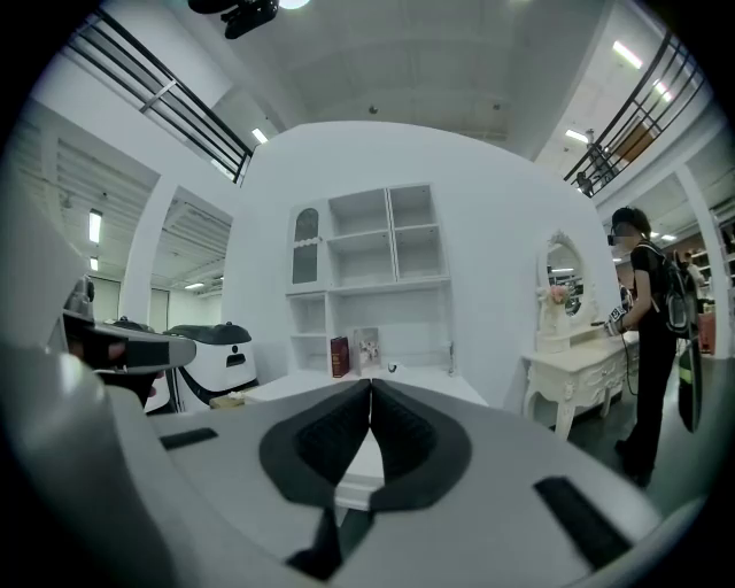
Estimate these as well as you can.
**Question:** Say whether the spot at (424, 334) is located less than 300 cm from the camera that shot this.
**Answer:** Yes.

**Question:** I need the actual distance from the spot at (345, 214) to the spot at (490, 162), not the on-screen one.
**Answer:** 139.2 cm.

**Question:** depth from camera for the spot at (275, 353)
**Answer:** 130.5 cm.

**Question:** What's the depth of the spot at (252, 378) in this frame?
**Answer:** 107.6 cm.

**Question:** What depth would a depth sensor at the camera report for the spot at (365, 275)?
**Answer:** 122.3 cm.

